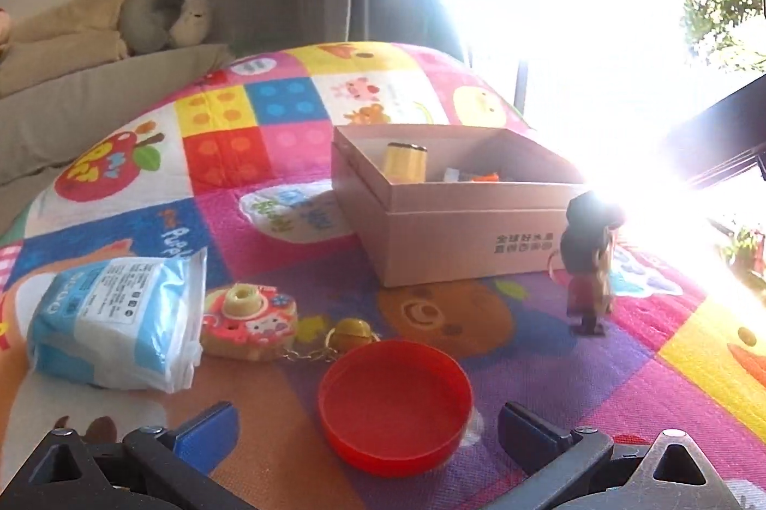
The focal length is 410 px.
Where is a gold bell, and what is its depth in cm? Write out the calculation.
Location: (352, 333)
Edges: (324, 344), (370, 325)
Apparent size = sqrt((370 - 324)^2 + (344 - 325)^2) = 50 px
True size ≈ 2.5 cm
Distance from the camera = focal length * true size / apparent size = 410 * 2.5 / 50 = 20.5 cm
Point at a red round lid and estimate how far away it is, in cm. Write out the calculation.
Location: (395, 407)
Edges: (395, 339), (395, 477)
Apparent size = 477 - 339 = 138 px
True size ≈ 5.7 cm
Distance from the camera = focal length * true size / apparent size = 410 * 5.7 / 138 = 16.9 cm
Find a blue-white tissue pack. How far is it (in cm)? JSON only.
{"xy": [120, 322], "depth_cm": 16.4}
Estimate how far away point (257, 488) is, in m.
0.144
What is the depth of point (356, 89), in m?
0.544
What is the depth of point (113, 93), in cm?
88.2
